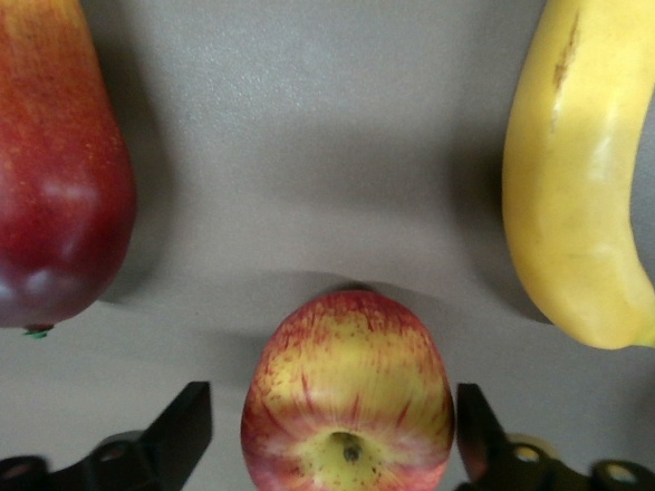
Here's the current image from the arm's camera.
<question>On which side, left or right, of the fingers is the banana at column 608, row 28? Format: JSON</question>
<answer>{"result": "right"}</answer>
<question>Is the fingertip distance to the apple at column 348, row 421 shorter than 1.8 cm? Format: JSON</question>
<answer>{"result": false}</answer>
